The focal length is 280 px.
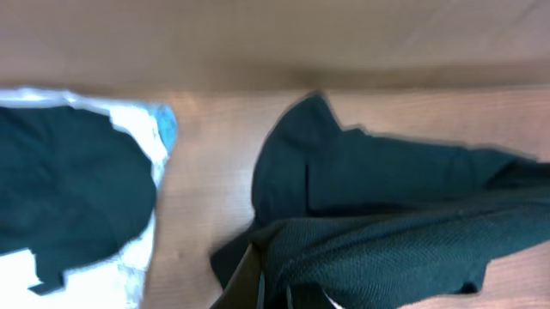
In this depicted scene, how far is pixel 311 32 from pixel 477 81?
0.401m

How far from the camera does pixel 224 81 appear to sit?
43.7cm

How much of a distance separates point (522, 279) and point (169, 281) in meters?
0.562

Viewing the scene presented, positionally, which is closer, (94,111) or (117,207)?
(117,207)

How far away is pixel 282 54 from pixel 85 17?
0.220 meters

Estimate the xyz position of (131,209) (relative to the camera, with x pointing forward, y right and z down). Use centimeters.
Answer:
(32.1, -16.6, 6.2)

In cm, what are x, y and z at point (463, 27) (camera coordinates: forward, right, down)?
(35.1, 23.9, -16.3)

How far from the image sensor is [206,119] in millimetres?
470

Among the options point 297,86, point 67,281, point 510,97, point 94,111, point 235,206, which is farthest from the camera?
point 510,97

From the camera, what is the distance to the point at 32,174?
0.306 meters

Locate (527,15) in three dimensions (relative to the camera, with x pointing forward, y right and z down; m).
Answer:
(0.346, 0.313, -0.175)

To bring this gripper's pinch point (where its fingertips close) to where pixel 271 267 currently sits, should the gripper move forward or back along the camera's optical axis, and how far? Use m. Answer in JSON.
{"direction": "back", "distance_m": 0.020}

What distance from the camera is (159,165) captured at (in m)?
0.390

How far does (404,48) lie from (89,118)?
42.6 centimetres

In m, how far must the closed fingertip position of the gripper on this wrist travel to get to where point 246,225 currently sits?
0.342

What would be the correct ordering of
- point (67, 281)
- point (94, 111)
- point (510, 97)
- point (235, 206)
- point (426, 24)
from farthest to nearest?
point (510, 97) → point (235, 206) → point (94, 111) → point (426, 24) → point (67, 281)

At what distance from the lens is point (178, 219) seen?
0.417 m

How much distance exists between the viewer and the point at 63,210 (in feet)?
0.981

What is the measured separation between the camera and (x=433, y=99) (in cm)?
54.3

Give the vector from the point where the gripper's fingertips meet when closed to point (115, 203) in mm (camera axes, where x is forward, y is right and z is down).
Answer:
(218, -180, 21)

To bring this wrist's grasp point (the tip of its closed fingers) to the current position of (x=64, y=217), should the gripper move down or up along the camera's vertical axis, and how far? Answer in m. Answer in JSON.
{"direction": "down", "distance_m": 0.034}

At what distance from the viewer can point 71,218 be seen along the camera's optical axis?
0.299m

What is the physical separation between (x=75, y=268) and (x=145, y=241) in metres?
0.074

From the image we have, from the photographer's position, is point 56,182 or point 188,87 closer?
point 56,182

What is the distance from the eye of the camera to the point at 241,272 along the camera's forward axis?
0.227 feet

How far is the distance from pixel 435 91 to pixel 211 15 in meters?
0.462
